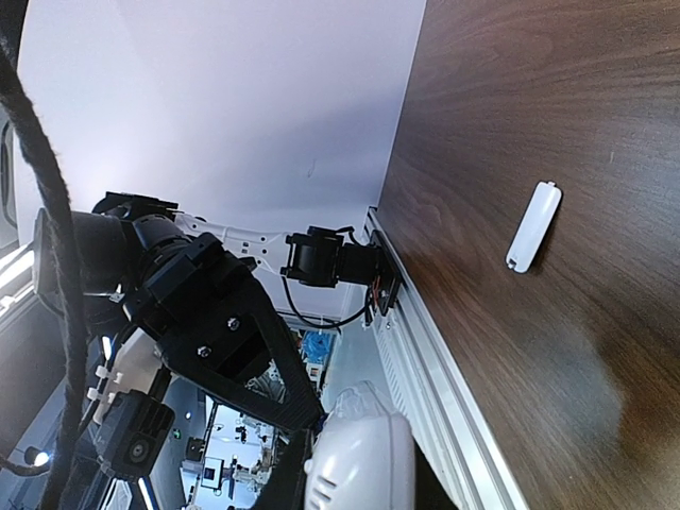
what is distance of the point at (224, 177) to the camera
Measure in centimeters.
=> 71.3 cm
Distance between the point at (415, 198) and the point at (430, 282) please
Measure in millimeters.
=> 141 mm
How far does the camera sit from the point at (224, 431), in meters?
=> 3.463 m
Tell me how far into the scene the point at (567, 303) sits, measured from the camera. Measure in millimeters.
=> 176 mm
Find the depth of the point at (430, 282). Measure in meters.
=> 0.387 m
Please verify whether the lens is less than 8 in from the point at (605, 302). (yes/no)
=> yes
